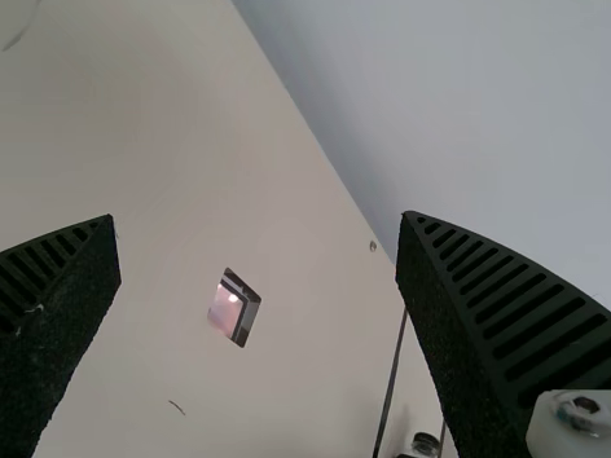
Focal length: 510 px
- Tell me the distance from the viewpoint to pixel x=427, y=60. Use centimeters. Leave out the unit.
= 50.1
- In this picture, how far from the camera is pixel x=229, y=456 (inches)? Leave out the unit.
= 17.5
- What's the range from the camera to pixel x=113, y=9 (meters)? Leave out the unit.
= 0.341
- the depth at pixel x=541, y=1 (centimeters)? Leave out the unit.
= 42.9
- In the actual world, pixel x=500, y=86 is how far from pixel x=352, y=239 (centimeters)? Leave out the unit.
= 25.0
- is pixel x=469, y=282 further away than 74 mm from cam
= yes
